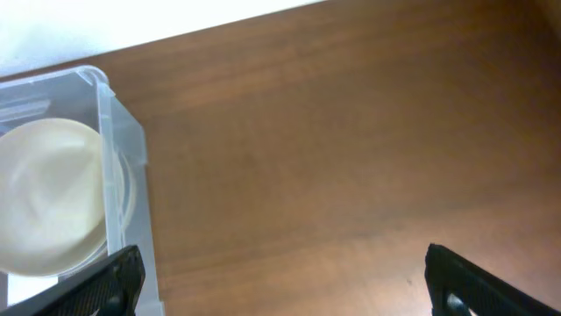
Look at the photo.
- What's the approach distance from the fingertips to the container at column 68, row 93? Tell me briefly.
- I'd say 11.4 inches.
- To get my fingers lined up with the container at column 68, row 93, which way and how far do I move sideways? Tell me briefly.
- Estimate: 10.7 inches left.
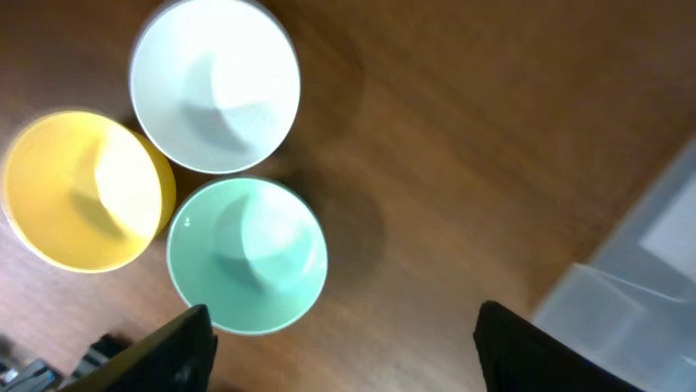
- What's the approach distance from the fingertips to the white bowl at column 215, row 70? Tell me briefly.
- I'd say 9.1 inches.
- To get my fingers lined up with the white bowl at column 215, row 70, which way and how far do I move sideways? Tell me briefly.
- Estimate: 4.3 inches left.
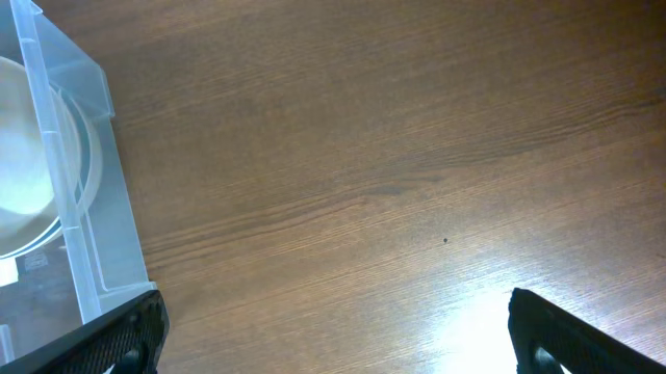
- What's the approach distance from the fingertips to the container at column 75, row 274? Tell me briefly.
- I'd say 5.4 inches.
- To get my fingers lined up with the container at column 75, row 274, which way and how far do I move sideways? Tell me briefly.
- Estimate: 7.9 inches left.
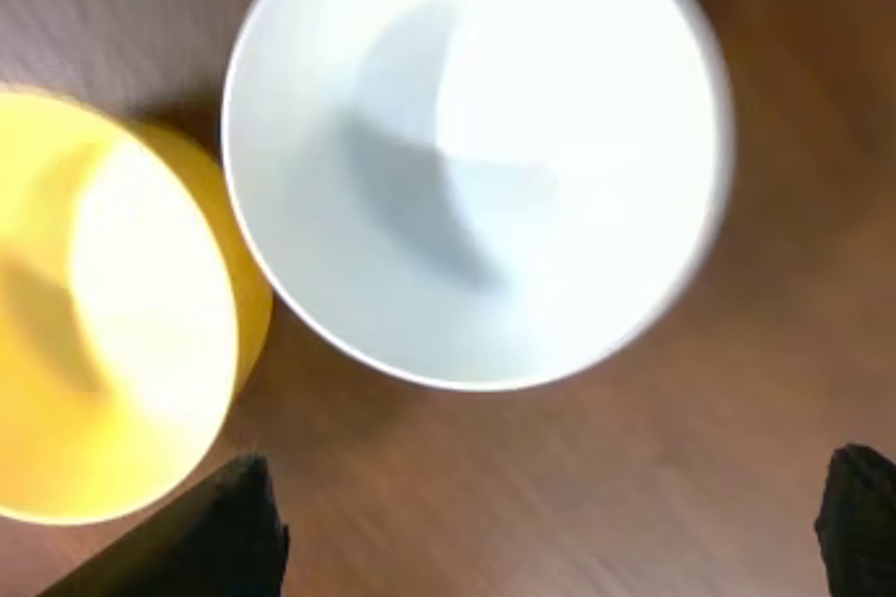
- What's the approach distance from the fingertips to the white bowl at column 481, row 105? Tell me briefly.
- I'd say 6.2 inches.
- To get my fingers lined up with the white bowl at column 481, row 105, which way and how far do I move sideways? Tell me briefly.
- Estimate: 0.9 inches left.
